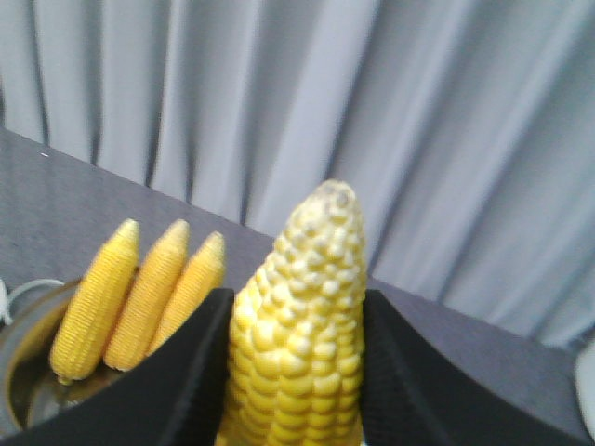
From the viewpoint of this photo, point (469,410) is 6.8 centimeters away.
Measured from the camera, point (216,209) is 88.1 centimeters away.
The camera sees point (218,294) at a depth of 11.2 centimeters.
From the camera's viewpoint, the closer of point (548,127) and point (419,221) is point (548,127).
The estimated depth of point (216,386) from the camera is 9.9 centimeters.
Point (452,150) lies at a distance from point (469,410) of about 64.1 centimeters.
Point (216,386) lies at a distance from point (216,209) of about 79.5 centimeters.
